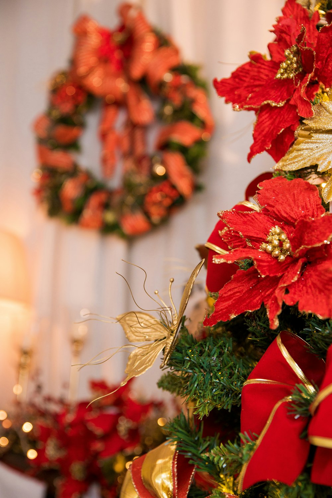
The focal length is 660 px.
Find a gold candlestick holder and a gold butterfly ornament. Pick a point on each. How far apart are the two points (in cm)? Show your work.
Gold candlestick holder: pixel (76, 359), depth: about 170.7 cm
Gold butterfly ornament: pixel (150, 331), depth: about 62.6 cm
Offset across the image: about 30.1 cm
Depth offset = 170.7 - 62.6 = 108.1 cm
Straight-line distance = sqrt(offset across the image^2 + depth offset^2) = sqrt(30.1^2 + 108.1^2) = 112.2 cm
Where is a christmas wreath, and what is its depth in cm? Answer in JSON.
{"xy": [136, 97], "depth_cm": 166.8}
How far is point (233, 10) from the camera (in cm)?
148.9
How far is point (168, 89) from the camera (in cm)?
155.3
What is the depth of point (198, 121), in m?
1.484
